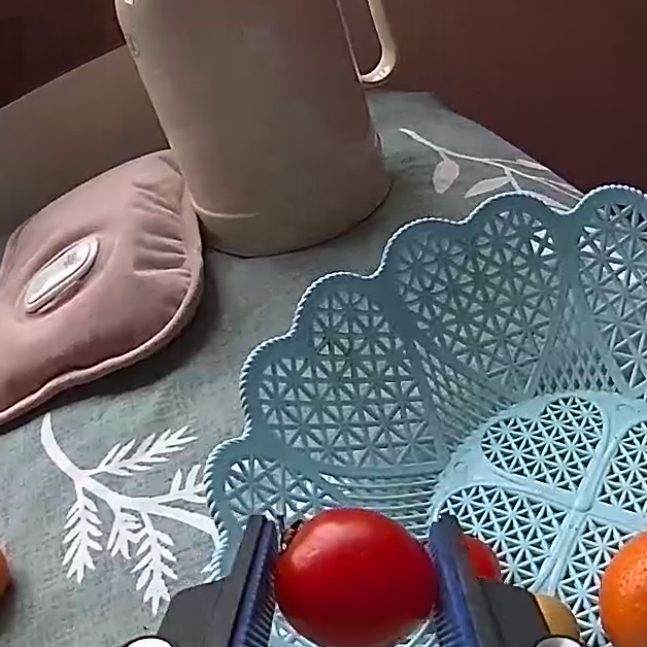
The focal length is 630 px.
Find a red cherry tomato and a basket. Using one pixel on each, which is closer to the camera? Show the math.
Red cherry tomato: pixel (351, 578), depth ≈ 10.3 cm
Basket: pixel (517, 369), depth ≈ 24.2 cm
Compare the depths: 10.3 < 24.2
Closer to the camera: red cherry tomato
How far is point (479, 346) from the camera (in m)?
0.24
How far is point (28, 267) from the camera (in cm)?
36.6
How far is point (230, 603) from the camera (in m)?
0.09
